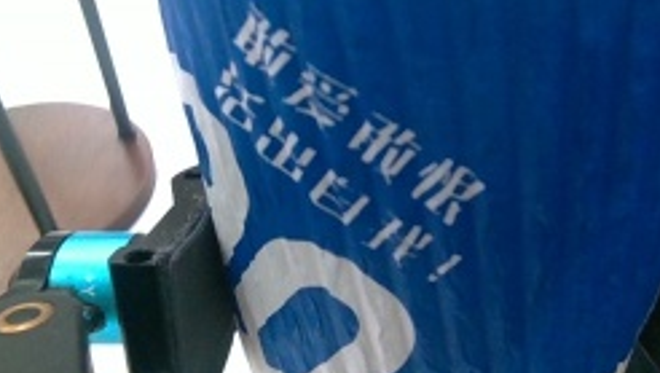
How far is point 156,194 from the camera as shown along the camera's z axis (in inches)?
10.56

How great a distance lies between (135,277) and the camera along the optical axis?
7.3 cm

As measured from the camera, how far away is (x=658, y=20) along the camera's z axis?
0.058m

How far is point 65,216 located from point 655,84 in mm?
234

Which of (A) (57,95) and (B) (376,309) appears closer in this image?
(B) (376,309)

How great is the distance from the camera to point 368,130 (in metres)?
0.055

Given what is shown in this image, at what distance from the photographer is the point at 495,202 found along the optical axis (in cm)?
5.7

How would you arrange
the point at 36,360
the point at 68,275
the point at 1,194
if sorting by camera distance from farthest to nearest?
1. the point at 1,194
2. the point at 68,275
3. the point at 36,360

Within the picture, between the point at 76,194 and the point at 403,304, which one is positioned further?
the point at 76,194

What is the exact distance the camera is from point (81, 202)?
25.0cm

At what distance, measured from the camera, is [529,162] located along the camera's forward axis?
0.202ft

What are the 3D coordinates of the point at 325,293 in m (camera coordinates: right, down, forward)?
(0.000, 0.013, 0.069)

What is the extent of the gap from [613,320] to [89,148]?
253 mm

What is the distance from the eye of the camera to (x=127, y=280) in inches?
2.90

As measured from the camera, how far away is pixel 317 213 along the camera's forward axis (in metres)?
0.063

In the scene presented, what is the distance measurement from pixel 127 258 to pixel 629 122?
62 millimetres

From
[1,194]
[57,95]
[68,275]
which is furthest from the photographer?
[57,95]

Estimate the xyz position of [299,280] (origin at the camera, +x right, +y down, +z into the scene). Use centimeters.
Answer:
(-0.4, 1.1, 7.0)

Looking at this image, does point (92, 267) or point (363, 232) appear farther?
point (92, 267)

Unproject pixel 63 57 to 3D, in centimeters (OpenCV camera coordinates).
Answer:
(-15.5, -7.5, 35.2)

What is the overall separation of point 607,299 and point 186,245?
2.06 inches

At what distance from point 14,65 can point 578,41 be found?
0.355 meters
